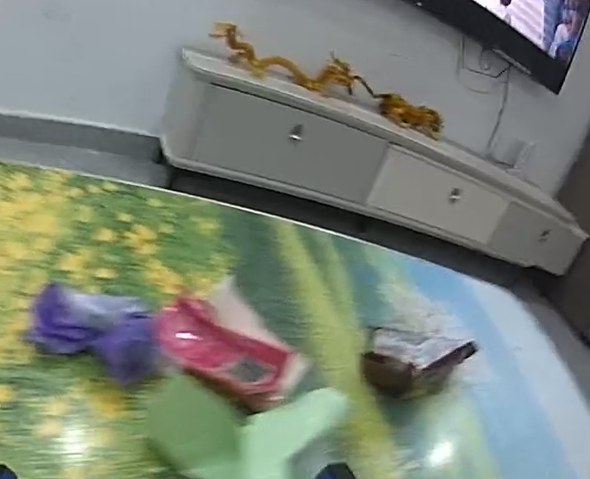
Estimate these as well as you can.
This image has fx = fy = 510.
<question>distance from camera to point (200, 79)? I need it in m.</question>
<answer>1.29</answer>
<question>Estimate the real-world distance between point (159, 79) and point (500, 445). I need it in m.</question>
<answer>1.50</answer>
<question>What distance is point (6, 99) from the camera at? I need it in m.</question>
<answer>1.42</answer>
